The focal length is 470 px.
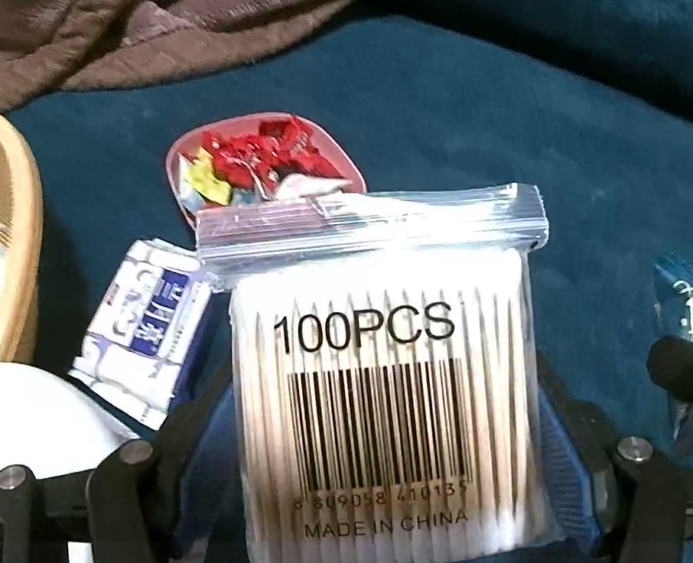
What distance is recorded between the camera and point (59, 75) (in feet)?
1.260

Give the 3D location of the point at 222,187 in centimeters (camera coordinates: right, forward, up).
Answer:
(-9.2, 33.3, 6.7)

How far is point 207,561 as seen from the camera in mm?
223

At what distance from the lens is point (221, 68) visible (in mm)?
443

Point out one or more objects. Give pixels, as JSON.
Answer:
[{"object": "tan woven basket", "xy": [4, 187]}]

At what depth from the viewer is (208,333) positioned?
11.63 inches

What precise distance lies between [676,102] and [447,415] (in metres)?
0.722

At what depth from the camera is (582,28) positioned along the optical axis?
510mm

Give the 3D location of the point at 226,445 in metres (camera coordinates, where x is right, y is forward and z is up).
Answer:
(-0.025, 0.092, -0.034)

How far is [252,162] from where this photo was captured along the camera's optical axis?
35.5 centimetres

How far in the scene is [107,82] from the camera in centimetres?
40.8

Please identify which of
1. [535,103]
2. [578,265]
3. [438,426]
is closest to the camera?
[438,426]

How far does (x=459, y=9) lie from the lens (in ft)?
1.754

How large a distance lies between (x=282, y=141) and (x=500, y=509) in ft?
1.084

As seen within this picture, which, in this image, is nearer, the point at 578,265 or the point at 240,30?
the point at 578,265

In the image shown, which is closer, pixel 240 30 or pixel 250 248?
pixel 250 248

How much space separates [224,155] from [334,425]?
0.295m

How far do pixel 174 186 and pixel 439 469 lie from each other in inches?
11.36
